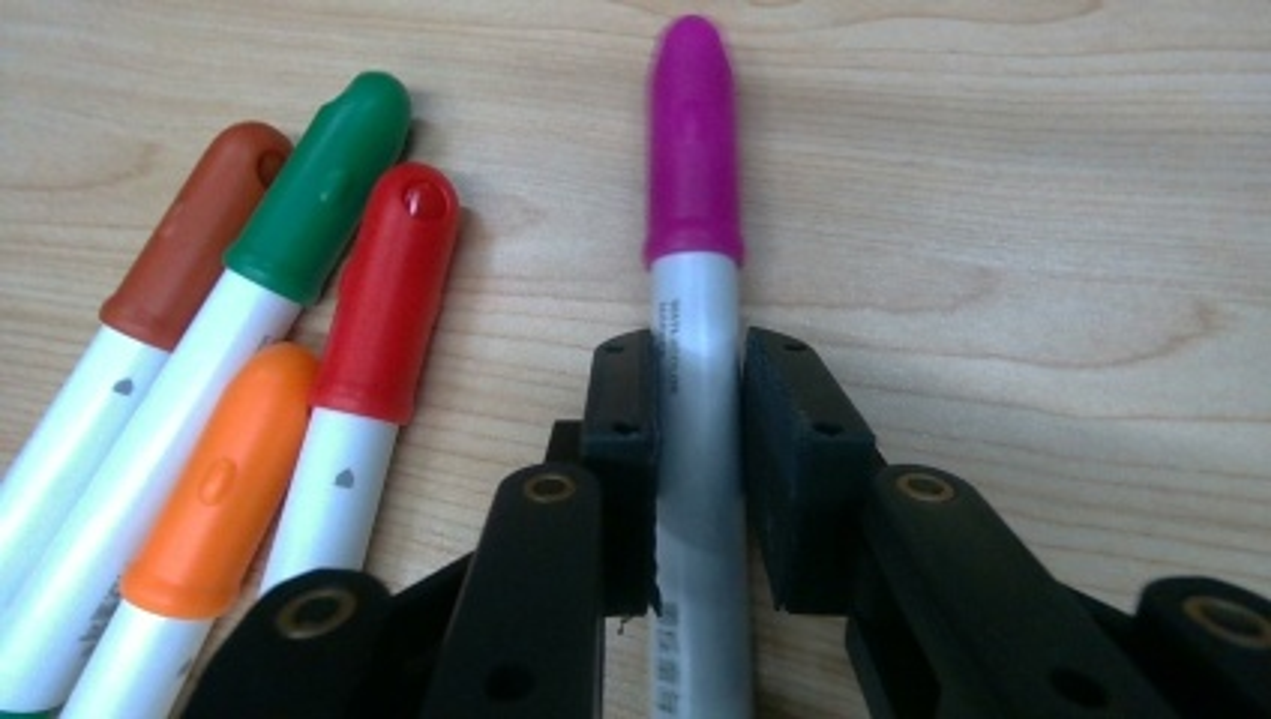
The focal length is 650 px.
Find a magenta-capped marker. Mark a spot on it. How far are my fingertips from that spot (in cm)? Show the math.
Where the fingertips would meet: pixel (685, 396), depth ≈ 11.2 cm
Magenta-capped marker: pixel (693, 214), depth ≈ 9.3 cm
Forward = object depth − fingertip depth = 9.3 − 11.2 = -1.9 cm
Right of the fingertips ≈ 0.0 cm
Down from the fingertips ≈ -2.7 cm
Distance = √(forward² + right² + down²) = √((-1.9)² + 0.0² + (-2.7)²) = 3.3 cm
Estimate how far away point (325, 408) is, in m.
0.108
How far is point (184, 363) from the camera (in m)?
0.115
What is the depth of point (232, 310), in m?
0.116
